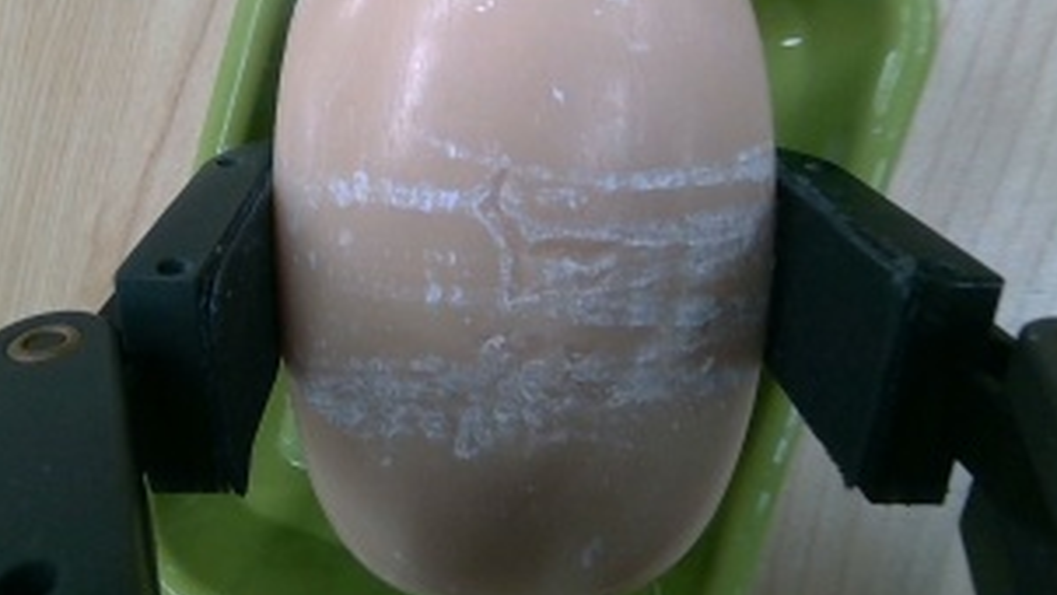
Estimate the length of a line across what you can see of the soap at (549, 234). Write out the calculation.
Physical size ~ 5.0 cm
Edge pixels: (278, 234), (768, 234)
Apparent size = 768 - 278 = 490 px
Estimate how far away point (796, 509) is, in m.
0.132
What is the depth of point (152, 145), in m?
0.145
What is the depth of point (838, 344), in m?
0.073
